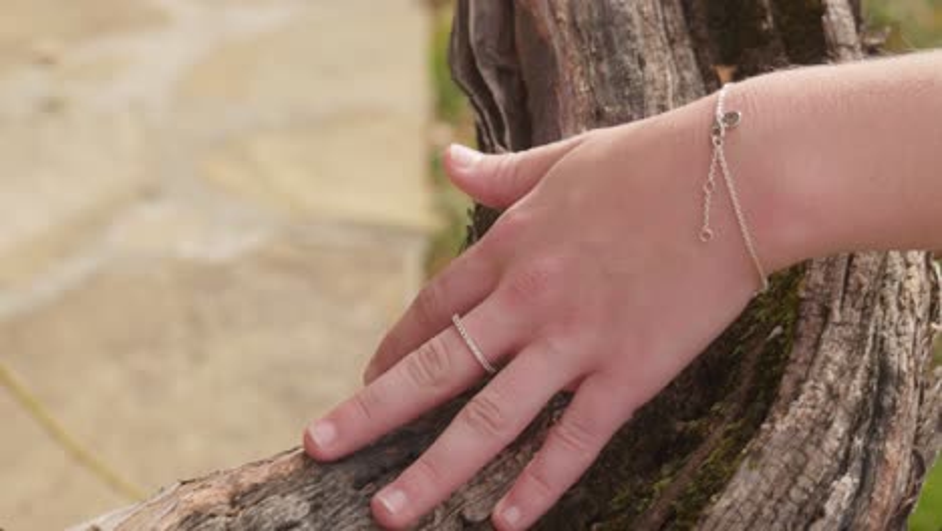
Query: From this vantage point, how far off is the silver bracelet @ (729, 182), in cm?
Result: It's about 57.7 cm away.
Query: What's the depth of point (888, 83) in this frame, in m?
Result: Roughly 0.570 m.
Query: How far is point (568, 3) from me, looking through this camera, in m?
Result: The depth is 0.661 m.
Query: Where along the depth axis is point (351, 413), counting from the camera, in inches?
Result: About 23.2 in from the camera.
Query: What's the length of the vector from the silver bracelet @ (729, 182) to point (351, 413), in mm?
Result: Around 128 mm, point to point.
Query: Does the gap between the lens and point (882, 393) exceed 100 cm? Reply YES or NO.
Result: NO.
